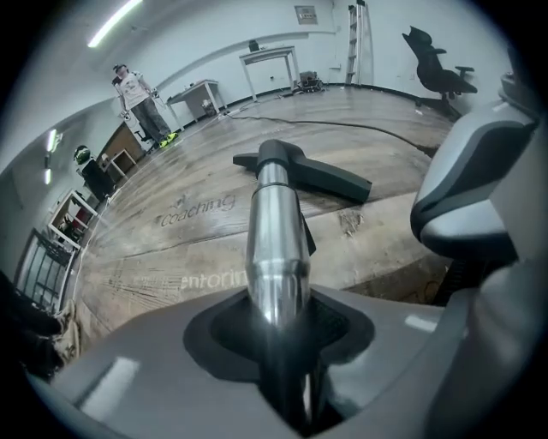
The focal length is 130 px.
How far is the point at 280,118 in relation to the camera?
49.1 centimetres

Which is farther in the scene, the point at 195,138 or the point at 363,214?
the point at 195,138

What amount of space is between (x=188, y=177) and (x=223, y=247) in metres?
0.316

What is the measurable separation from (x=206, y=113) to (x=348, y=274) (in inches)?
125.32

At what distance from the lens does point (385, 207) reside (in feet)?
0.493

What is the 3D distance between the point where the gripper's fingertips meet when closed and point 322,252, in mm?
57

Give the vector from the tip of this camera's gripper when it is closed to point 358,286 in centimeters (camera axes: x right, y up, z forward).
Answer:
(7.5, -1.3, 0.0)

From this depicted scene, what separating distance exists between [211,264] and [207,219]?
88 mm

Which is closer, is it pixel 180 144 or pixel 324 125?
pixel 324 125

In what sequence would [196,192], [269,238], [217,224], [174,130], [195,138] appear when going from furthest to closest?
[174,130], [195,138], [196,192], [217,224], [269,238]

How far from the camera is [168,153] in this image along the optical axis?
33.85 inches

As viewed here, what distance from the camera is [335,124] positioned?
34.1cm

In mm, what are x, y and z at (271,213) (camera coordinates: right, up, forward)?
(-4, 6, 94)

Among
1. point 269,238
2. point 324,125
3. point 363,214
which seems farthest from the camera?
point 324,125

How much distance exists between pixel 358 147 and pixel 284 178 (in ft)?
0.848

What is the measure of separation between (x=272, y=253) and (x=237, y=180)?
226 mm

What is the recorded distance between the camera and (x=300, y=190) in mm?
201

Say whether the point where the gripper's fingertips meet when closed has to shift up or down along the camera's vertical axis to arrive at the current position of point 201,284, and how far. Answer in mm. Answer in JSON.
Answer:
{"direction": "down", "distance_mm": 30}

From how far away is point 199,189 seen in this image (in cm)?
28.2

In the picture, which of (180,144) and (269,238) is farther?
(180,144)

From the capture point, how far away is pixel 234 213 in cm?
20.5

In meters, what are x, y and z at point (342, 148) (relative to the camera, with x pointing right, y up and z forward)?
(0.148, 0.163, 0.251)

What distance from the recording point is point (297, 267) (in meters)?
0.078

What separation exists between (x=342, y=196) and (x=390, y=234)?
8.2cm

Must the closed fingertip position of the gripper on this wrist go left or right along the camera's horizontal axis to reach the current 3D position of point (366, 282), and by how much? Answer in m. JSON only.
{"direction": "right", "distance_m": 0.085}

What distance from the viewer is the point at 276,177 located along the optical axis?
0.113 metres

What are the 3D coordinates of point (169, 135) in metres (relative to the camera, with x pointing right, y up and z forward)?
(-1.588, 1.289, 1.402)
